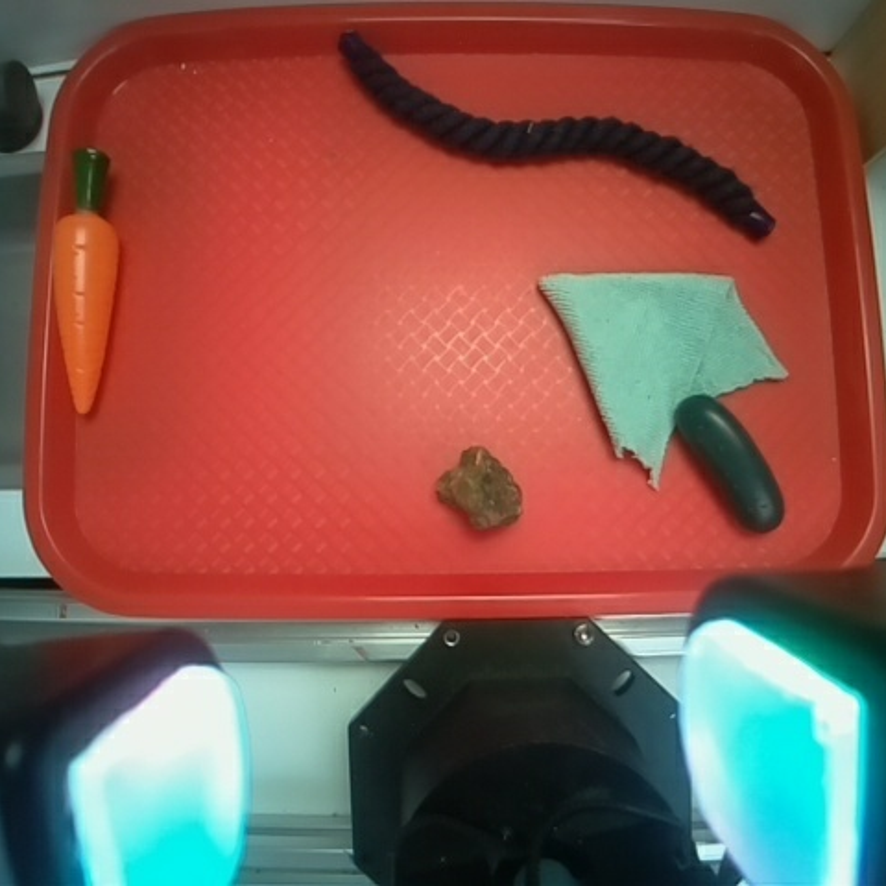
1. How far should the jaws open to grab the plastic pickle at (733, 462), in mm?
26 millimetres
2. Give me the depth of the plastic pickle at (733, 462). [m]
0.275 metres
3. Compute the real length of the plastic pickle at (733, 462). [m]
0.071 metres
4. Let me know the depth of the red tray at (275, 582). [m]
0.284 metres
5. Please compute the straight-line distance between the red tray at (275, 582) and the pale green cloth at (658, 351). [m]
0.211 metres
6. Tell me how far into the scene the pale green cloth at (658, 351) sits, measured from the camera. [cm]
28.8 centimetres
